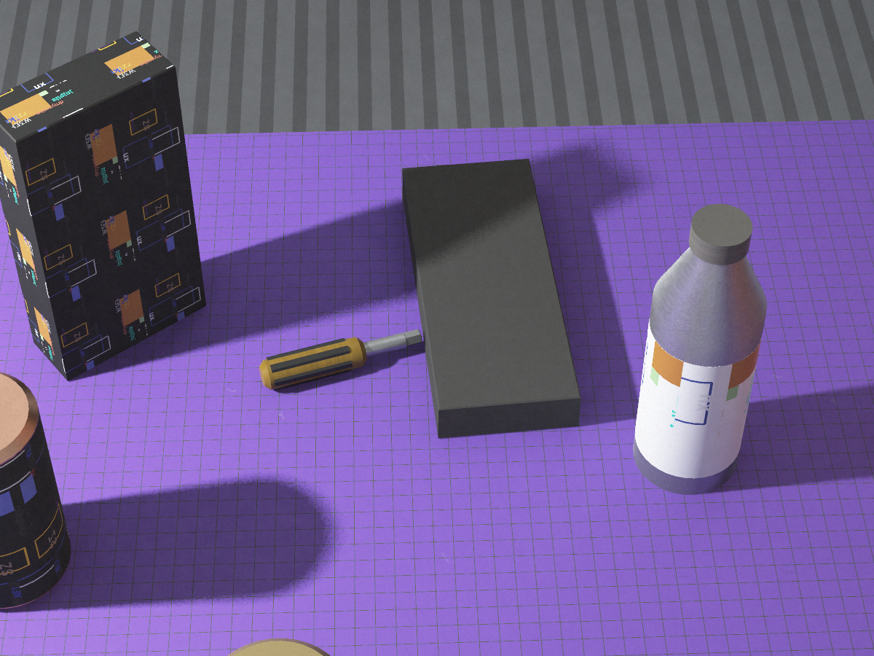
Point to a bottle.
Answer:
(701, 357)

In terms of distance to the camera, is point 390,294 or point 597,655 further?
point 390,294

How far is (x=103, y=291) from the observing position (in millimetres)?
1057

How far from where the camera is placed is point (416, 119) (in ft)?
8.471

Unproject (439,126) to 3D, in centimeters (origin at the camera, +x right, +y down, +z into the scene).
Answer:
(0.4, -27.8, 257.3)

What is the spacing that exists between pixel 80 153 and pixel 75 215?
0.133 ft

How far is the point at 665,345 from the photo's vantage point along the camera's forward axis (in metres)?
0.955

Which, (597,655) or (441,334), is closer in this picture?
(597,655)

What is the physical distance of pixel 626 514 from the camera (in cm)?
102.0

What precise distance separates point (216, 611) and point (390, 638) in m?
0.093

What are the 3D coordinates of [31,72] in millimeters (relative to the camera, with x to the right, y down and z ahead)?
(-575, -362, 2648)

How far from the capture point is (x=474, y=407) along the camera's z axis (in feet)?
3.407

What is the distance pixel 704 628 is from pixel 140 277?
0.374 metres

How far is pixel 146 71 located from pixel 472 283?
237 millimetres

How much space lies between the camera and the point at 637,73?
2.650 meters

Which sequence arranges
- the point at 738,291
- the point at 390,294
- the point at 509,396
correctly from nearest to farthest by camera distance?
1. the point at 738,291
2. the point at 509,396
3. the point at 390,294

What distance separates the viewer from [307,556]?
1.001 metres

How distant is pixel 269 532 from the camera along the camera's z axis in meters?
1.011
